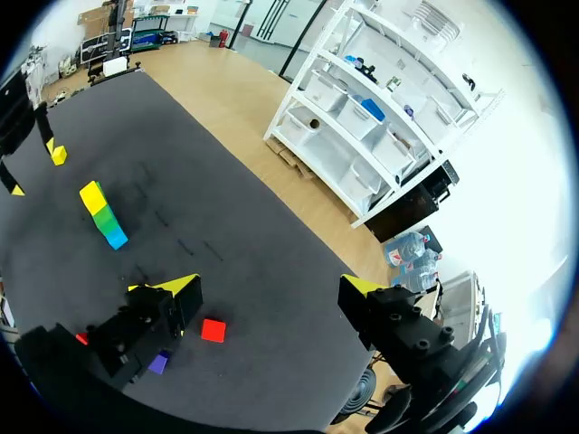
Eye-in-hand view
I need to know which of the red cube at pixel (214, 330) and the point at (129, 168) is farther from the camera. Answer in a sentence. Of the red cube at pixel (214, 330) and the point at (129, 168), the more remote from the camera is the point at (129, 168).
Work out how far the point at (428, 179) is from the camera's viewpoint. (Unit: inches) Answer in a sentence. The range from the camera to the point at (428, 179) is 44.9 in.
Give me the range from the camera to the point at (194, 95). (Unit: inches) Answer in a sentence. In camera coordinates, the point at (194, 95) has a depth of 63.2 in.
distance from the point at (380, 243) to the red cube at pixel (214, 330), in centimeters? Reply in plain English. Straight-line distance, the point at (380, 243) to the red cube at pixel (214, 330): 172.3 cm.
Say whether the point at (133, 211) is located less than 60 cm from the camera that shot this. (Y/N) Y
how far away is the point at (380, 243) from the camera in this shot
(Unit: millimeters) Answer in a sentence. The estimated depth of the point at (380, 243) from the camera is 1579 mm.
